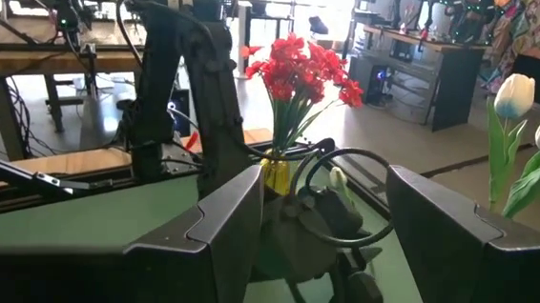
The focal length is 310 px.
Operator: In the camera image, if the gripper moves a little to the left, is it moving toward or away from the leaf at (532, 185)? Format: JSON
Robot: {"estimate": "away from"}
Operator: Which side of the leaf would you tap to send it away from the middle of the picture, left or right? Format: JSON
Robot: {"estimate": "left"}
